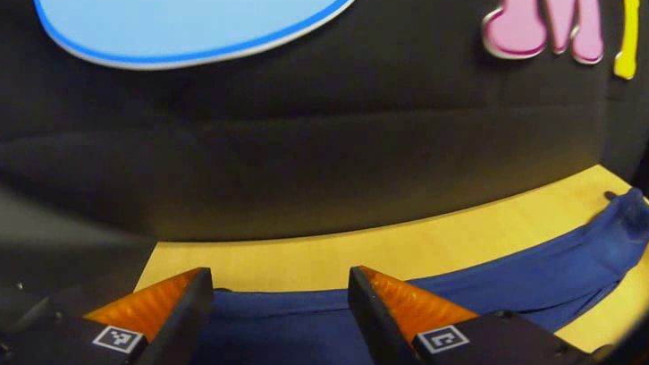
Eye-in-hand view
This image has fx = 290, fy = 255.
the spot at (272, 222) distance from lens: 407 millimeters
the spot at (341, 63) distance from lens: 222 millimeters
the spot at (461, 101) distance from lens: 277 millimeters
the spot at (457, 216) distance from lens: 508 millimeters
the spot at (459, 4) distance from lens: 187 millimeters
